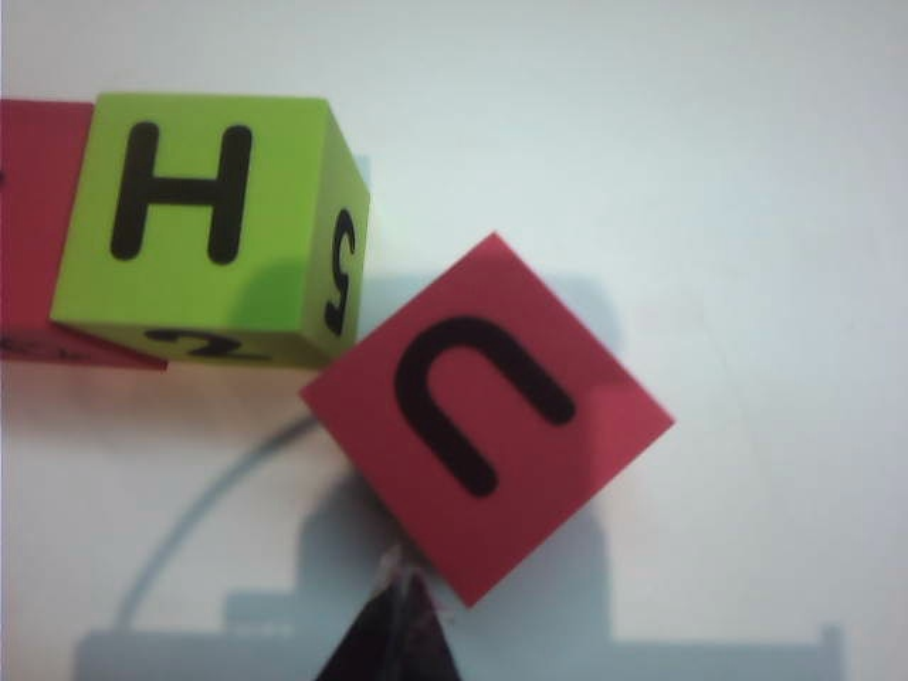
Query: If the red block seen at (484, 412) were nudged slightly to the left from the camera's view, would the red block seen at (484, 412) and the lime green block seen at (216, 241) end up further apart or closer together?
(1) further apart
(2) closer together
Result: 2
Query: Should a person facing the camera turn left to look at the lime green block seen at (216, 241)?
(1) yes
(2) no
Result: 2
